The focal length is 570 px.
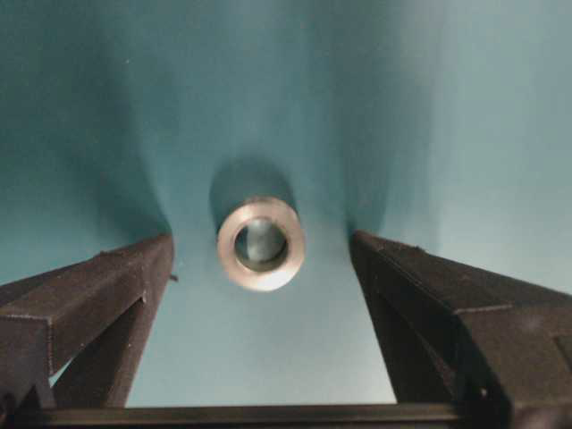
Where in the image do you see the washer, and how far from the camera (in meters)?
(260, 244), 0.170 meters

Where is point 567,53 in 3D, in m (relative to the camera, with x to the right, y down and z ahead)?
(0.084, -0.045, 0.163)

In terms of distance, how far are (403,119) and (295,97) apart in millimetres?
32

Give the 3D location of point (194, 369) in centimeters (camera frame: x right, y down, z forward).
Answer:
(-2.5, 5.0, 17.8)

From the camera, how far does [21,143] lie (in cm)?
16.1

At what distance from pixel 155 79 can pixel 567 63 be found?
0.388ft

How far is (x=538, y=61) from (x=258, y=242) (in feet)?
0.317

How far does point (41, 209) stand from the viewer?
16.5 cm

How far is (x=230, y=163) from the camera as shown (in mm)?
165

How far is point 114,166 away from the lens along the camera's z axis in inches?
6.44

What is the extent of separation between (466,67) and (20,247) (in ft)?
0.459

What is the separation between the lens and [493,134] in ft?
0.547

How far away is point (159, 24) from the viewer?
0.156m

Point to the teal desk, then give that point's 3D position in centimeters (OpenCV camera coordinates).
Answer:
(447, 134), at (5.0, -2.2, 16.6)

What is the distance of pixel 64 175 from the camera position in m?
0.164

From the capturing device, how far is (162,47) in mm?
158
